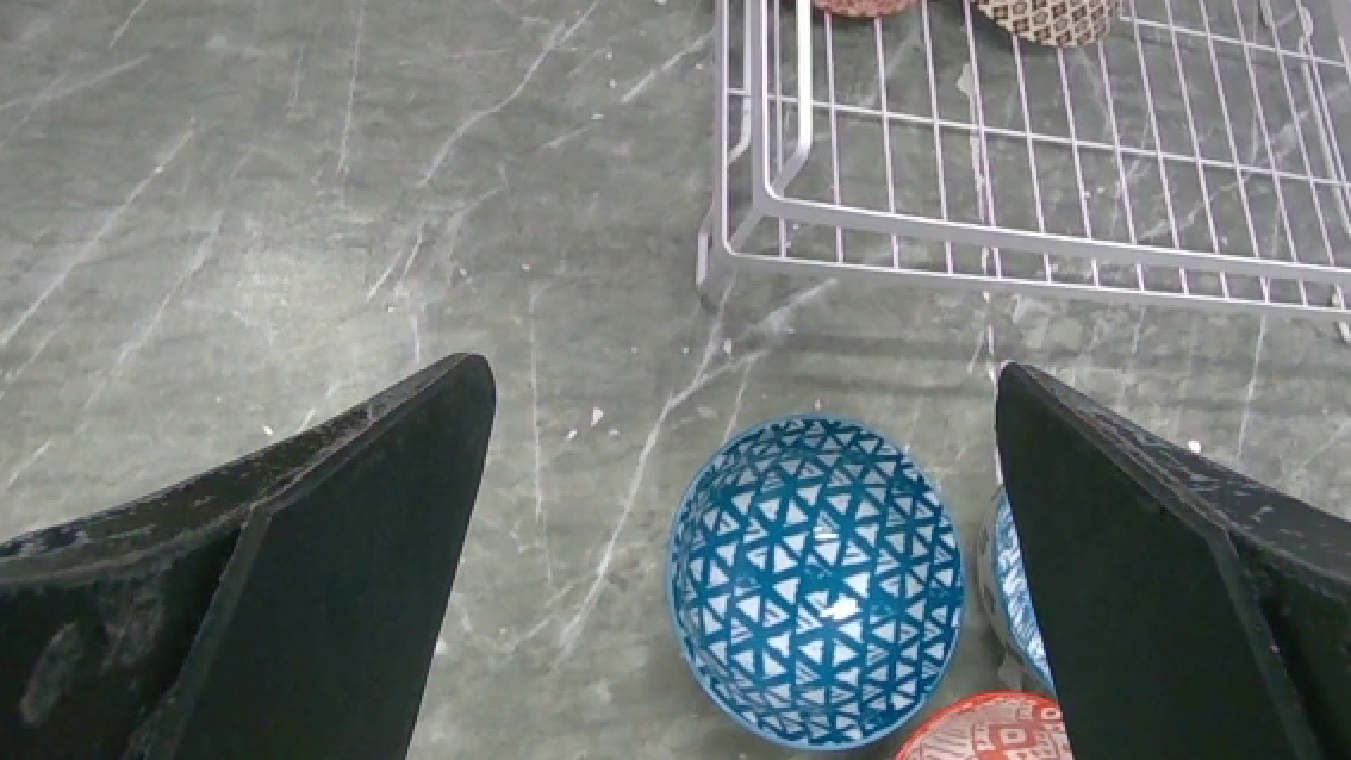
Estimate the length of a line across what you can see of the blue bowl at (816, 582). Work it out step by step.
True span ≈ 11.7 cm
Opposite edges: (816, 415), (816, 749)
Apparent span = 749 - 415 = 334 px
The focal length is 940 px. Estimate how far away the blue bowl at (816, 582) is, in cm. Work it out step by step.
Distance = focal length * true span / apparent span = 940 * 11.7 / 334 = 32.9 cm
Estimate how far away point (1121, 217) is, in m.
0.520
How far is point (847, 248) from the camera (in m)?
0.459
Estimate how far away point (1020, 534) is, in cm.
13.4
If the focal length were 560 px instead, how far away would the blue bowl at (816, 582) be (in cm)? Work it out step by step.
Distance = focal length * true span / apparent span = 560 * 11.7 / 334 = 19.6 cm
